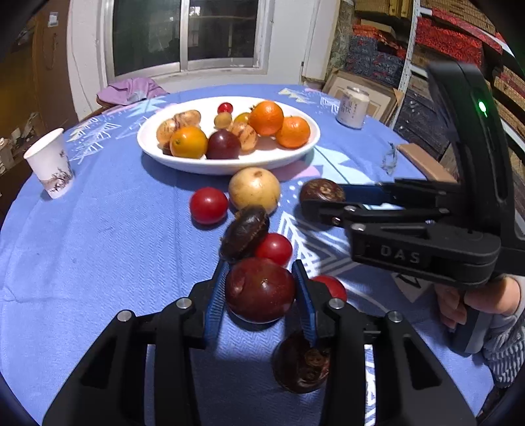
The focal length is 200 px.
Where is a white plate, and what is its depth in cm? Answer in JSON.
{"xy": [157, 153], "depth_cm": 18.0}
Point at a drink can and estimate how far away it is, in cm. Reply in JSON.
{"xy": [353, 106], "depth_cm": 35.1}
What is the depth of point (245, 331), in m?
0.114
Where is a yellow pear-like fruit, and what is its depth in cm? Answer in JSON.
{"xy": [254, 188], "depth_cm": 16.2}
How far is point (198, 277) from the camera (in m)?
0.138
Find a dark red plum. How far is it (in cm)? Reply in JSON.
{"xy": [259, 289], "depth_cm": 9.5}
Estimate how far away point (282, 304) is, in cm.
9.5
